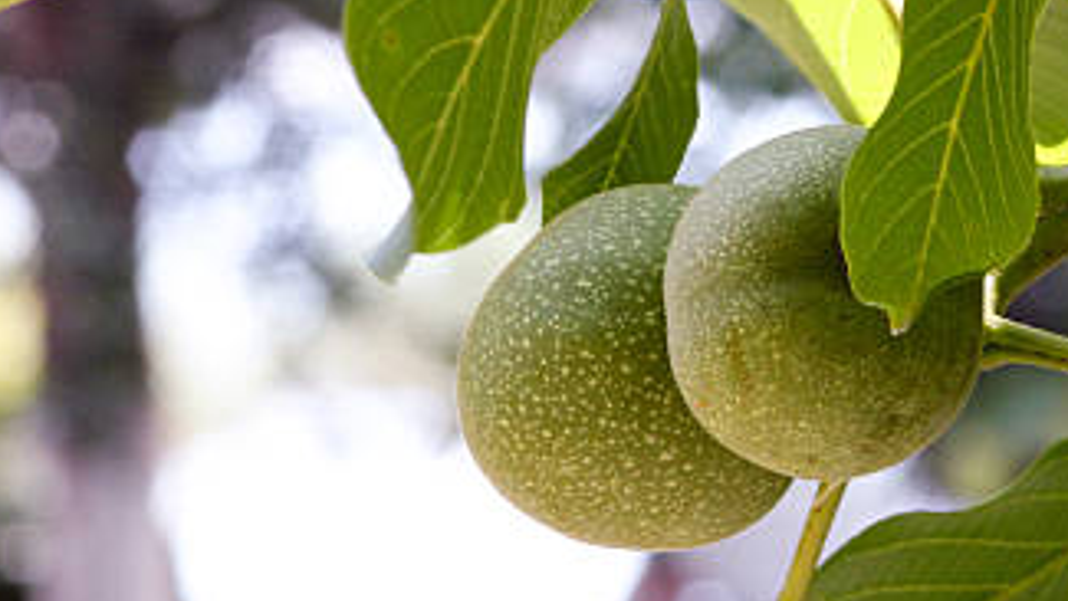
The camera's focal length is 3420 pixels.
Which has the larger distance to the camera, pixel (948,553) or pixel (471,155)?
Pixel (948,553).
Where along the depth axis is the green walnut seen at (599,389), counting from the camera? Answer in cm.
46.4cm.
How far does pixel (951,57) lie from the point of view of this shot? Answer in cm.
42.4cm.
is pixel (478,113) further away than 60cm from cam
No.
